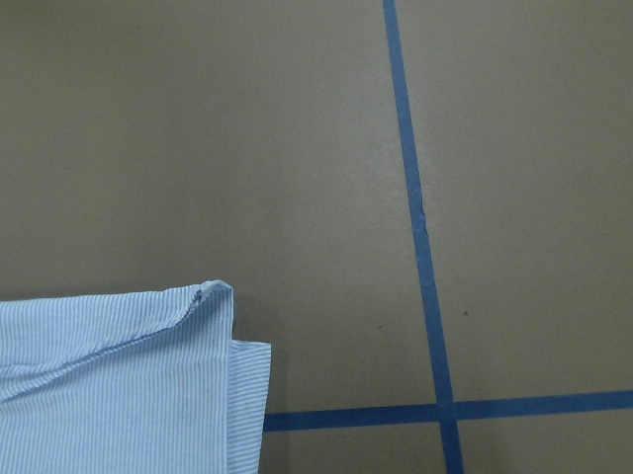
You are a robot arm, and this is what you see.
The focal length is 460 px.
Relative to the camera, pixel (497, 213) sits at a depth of 313 mm.
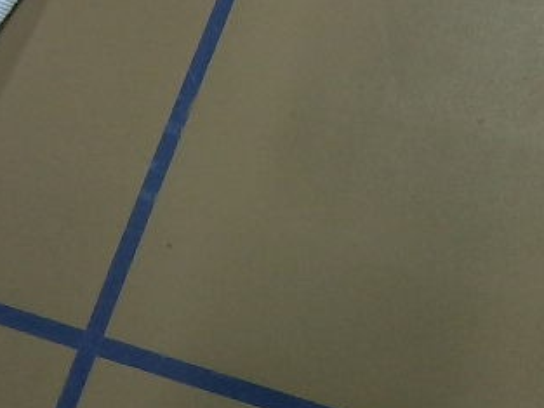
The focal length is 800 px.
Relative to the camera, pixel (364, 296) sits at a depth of 404 mm.
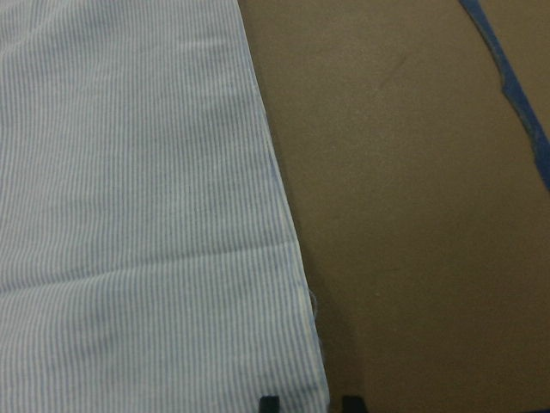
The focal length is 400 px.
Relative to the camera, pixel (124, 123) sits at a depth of 223 mm.
